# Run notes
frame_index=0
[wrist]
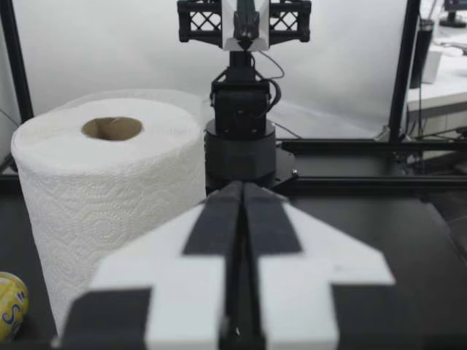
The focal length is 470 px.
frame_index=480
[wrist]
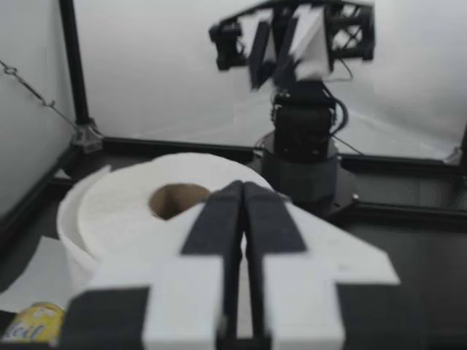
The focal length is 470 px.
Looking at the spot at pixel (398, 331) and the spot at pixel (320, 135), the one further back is the spot at pixel (320, 135).
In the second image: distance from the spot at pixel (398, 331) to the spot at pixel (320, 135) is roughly 19 in
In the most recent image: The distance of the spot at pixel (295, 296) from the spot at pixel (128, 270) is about 1 in.
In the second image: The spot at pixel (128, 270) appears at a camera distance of 3 in.
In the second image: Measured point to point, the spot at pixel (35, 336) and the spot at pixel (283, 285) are 14 in apart.
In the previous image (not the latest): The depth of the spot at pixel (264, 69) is 33 in.
